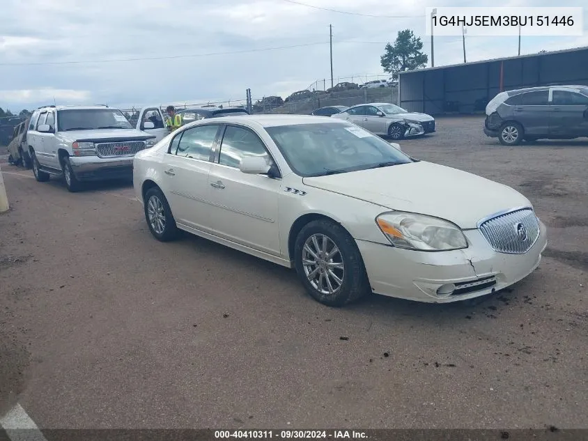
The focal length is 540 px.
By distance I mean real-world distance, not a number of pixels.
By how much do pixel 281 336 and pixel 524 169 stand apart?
29.3ft

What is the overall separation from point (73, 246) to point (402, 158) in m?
4.39

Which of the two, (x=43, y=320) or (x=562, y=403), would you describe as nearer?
(x=562, y=403)

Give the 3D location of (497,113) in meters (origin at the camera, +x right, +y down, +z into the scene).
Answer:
(6.01, -3.14, 15.79)

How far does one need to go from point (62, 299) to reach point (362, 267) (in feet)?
9.55

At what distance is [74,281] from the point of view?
18.4 ft

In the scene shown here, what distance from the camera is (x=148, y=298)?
5.00m

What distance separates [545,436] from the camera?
276 centimetres

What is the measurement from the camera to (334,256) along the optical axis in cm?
443

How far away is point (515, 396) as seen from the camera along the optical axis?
3122mm

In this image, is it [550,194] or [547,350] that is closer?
[547,350]

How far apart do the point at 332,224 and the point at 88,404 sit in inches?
87.7

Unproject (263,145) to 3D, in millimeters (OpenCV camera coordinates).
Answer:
(-296, -735, 5235)

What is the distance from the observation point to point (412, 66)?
70.1m

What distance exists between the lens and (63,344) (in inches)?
163

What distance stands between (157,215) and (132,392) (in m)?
3.73

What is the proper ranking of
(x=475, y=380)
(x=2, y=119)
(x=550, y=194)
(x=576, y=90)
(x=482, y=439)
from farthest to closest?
(x=2, y=119)
(x=576, y=90)
(x=550, y=194)
(x=475, y=380)
(x=482, y=439)

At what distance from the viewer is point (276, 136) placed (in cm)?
530

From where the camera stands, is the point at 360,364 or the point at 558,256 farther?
the point at 558,256

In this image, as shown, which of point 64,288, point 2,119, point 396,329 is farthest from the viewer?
point 2,119

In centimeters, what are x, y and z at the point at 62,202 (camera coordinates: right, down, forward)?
(-459, -36, 1063)

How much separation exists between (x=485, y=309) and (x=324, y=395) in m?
1.75

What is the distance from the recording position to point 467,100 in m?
36.5
